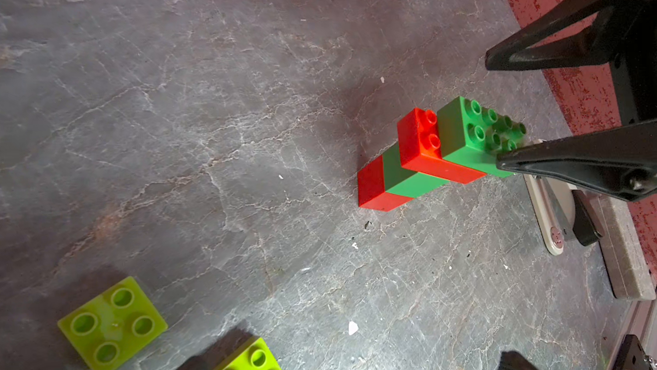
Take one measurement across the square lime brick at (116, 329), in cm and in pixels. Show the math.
True span ≈ 3.1 cm
Edge pixels: (93, 298), (134, 354)
Span in the image = √((134 − 93)² + (354 − 298)²) = 69 px
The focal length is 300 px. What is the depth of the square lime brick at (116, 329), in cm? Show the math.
Depth = focal length × true span / span in the image = 300 × 3.1 / 69 = 13.5 cm
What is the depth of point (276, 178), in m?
0.23
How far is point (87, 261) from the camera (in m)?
0.16
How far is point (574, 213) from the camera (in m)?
0.39
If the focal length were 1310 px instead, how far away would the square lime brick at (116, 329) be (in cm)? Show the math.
Depth = focal length × true span / span in the image = 1310 × 3.1 / 69 = 58.9 cm
